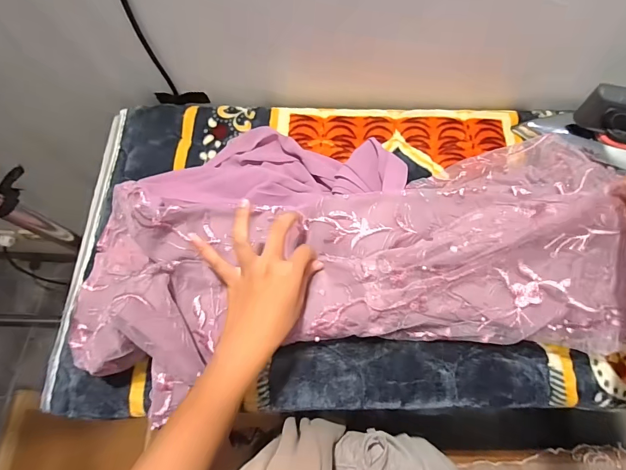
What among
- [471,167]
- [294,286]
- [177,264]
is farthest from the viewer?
[471,167]

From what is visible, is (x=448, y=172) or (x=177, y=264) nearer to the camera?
(x=177, y=264)

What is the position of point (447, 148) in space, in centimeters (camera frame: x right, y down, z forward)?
(19.3, -12.3, 50.9)

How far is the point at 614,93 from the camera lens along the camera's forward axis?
413 millimetres

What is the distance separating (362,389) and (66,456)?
1424 millimetres

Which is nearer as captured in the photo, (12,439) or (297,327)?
(297,327)

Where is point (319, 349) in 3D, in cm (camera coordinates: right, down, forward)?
(0.8, 13.1, 42.8)

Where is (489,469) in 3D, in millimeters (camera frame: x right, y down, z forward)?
(375, 499, 749)

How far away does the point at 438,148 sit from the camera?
1.676ft

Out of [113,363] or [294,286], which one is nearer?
[294,286]

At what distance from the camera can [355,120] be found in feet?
1.755

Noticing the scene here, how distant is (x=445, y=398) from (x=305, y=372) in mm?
160

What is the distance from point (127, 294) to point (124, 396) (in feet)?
0.483

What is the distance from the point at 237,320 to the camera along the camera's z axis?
0.341 m

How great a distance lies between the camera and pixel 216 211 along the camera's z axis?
0.445 metres

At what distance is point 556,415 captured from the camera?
1.193m

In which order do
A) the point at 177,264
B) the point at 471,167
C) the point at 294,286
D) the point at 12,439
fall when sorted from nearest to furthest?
the point at 294,286 → the point at 177,264 → the point at 471,167 → the point at 12,439

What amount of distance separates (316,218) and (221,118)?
23.3 centimetres

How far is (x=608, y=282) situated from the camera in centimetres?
36.7

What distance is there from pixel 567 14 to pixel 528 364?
0.409m

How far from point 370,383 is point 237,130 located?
382 millimetres

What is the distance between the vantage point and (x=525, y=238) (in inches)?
14.31

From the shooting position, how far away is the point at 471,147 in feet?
1.657
